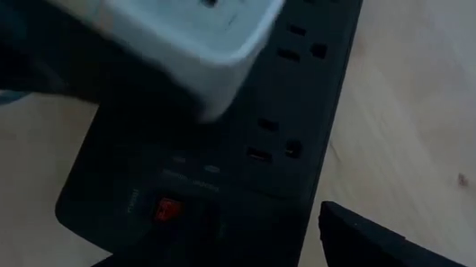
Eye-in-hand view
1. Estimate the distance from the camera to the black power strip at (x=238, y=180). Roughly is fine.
Roughly 10 cm.
